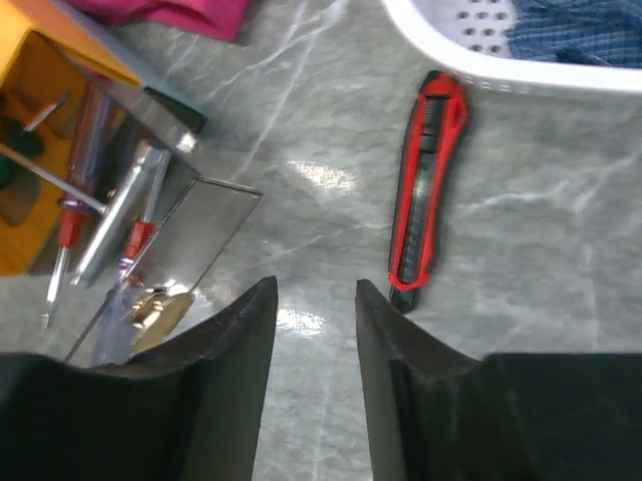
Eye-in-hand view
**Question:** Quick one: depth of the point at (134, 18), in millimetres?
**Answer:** 338 millimetres

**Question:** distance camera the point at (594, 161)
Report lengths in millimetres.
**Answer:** 244 millimetres

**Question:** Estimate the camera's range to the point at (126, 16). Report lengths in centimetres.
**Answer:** 33.0 centimetres

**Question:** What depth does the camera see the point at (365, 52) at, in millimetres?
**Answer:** 284 millimetres

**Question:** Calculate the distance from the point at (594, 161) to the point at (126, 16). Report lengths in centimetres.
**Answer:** 37.4 centimetres

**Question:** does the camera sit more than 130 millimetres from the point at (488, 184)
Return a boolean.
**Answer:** true

